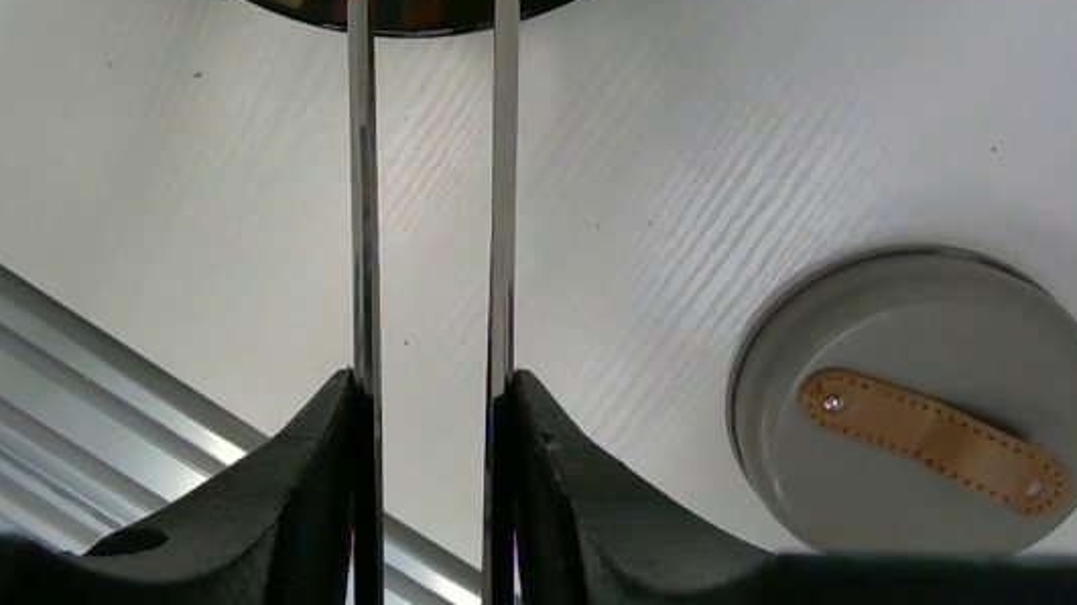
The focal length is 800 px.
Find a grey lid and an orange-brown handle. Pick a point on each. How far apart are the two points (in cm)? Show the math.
Grey lid: at (947, 325), depth ≈ 23.0 cm
Orange-brown handle: at (996, 465), depth ≈ 23.1 cm
Difference across the image ≈ 4.4 cm
Depth difference = 23.1 − 23.0 = 0.1 cm
Total distance = √(difference across the image² + depth difference²) = √(4.4² + 0.1²) = 4.4 cm
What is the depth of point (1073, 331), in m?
0.23
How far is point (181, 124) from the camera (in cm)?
27.2
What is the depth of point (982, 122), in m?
0.23
